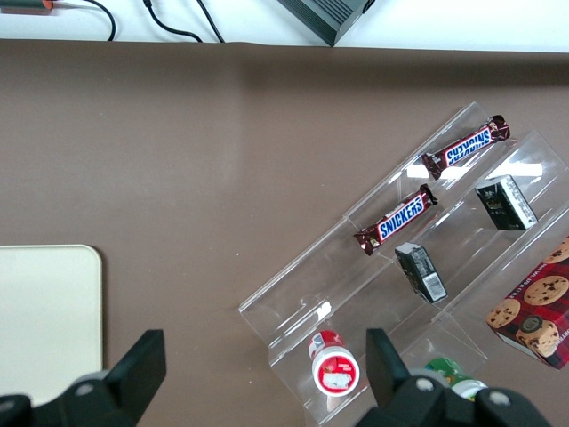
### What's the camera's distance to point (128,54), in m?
0.590 metres.

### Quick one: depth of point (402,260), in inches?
18.6 inches.

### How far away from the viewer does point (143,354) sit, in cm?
11.9 centimetres.

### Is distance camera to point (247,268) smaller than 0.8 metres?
Yes.

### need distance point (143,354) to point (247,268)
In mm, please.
469 millimetres.

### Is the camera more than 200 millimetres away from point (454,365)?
Yes.

